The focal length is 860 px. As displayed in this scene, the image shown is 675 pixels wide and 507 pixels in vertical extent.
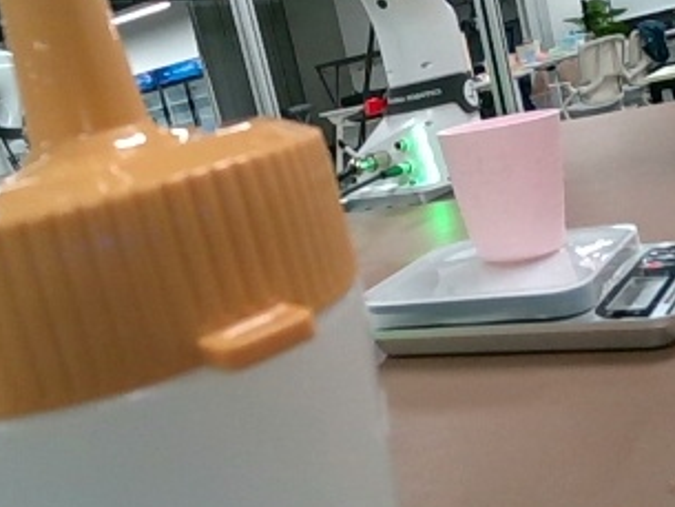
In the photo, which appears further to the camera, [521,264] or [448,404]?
[521,264]

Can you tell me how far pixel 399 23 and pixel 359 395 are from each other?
1.08 meters

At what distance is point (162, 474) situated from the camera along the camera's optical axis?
87 mm

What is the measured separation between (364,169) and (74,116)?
1.12 m

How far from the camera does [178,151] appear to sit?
86 mm

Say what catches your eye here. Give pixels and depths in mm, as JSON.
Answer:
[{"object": "scale", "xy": [545, 295], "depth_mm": 446}]

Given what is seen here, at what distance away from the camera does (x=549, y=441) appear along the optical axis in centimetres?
35.7

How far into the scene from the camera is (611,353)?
0.43 m

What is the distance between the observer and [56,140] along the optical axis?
86mm

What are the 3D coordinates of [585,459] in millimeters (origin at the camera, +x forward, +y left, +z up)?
(334, -98, -81)

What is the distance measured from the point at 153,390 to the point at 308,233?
0.02 metres

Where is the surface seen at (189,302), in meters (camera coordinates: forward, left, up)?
(0.084, 0.014, -0.005)

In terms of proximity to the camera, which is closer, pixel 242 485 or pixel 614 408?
pixel 242 485

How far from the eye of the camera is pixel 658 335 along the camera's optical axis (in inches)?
16.37

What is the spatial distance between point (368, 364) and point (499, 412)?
0.31m

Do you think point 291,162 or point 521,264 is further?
point 521,264

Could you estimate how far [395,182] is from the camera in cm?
115.9

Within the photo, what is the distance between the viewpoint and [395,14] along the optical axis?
112.4cm
